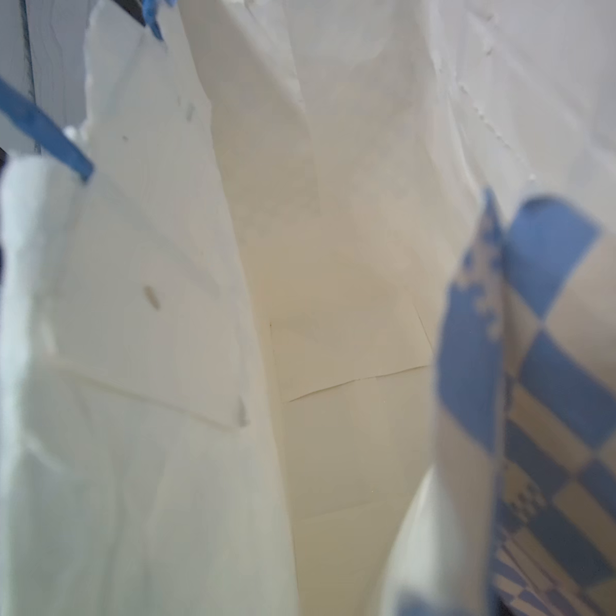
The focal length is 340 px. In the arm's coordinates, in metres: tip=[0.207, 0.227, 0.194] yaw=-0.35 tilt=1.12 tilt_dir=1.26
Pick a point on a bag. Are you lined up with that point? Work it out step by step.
Bag: at (340, 347)
Spot straight below the gripper: (334, 578)
Offset right in the image ~ 0.009 m
Offset up in the image ~ 0.174 m
Image right, in the arm's axes = (cos(yaw), sin(yaw)) = (cos(-0.35), sin(-0.35)) = (0.939, -0.343)
Image up, in the arm's axes = (-sin(yaw), cos(yaw)) = (0.343, 0.939)
Move = offset right * image right + offset up * image up = 0.009 * (0.939, -0.343) + 0.174 * (0.343, 0.939) = (0.068, 0.160) m
Target = tip + move = (0.207, 0.227) + (0.068, 0.160) = (0.275, 0.387) m
Length of the move = sqrt(0.068**2 + 0.160**2) = 0.174 m
Lined up (within 0.02 m)? 0.174 >= 0.02, so no
